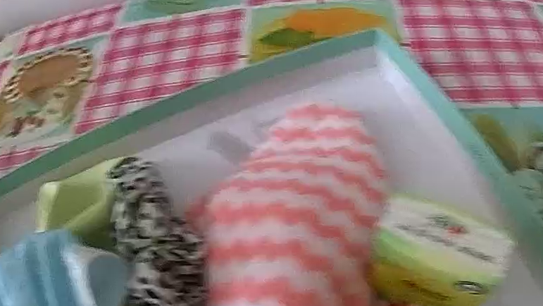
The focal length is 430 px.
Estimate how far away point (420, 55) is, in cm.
29.1
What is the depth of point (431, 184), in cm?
23.2
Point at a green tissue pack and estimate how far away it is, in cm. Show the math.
Pixel: (440, 264)
Edge pixels: (374, 236), (496, 286)
Span in pixels = sqrt((496 - 374)^2 + (286 - 236)^2) = 132 px
Physical span: about 4.6 cm
Depth = focal length * physical span / span in pixels = 430 * 4.6 / 132 = 15.0 cm
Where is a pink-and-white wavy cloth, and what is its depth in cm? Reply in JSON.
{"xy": [294, 230], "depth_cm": 16.7}
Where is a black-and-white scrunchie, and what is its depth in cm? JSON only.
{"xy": [163, 256], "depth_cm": 16.6}
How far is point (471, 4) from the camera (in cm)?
32.0
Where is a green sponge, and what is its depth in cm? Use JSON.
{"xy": [74, 200], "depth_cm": 18.9}
